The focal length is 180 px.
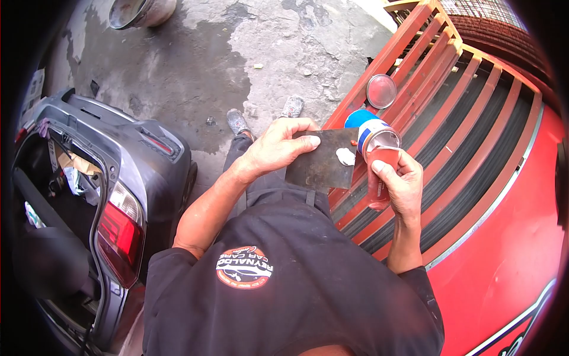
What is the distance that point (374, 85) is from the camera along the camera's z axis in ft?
2.04

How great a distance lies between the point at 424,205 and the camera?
71.6 centimetres

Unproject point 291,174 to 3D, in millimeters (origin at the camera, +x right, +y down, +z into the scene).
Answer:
(-6, -19, 331)

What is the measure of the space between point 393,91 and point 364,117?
0.22 meters

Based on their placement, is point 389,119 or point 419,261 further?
point 389,119

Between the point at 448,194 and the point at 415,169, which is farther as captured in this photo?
the point at 448,194

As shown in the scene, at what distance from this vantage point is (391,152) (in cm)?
25.1

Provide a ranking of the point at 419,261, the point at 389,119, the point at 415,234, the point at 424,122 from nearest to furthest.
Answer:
the point at 415,234 → the point at 419,261 → the point at 389,119 → the point at 424,122

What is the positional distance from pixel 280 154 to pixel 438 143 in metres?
0.96

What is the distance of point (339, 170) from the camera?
0.33 m

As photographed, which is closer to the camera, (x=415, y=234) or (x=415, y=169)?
(x=415, y=169)

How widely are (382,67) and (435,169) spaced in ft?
1.64

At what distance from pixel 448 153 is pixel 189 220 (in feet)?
3.03

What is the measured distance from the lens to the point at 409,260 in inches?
12.08

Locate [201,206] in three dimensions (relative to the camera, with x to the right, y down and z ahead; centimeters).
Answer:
(-16.1, 3.8, 28.4)

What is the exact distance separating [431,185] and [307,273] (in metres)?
0.84

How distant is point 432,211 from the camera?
1.985 feet

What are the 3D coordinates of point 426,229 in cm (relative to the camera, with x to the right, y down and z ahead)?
(60.7, 20.6, 65.8)

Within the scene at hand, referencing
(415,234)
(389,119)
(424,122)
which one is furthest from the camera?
(424,122)

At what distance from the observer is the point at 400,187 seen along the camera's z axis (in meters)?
0.25

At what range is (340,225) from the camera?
3.287 feet

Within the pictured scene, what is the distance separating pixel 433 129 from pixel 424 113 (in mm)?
289

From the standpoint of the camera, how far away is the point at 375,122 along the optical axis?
60.3cm
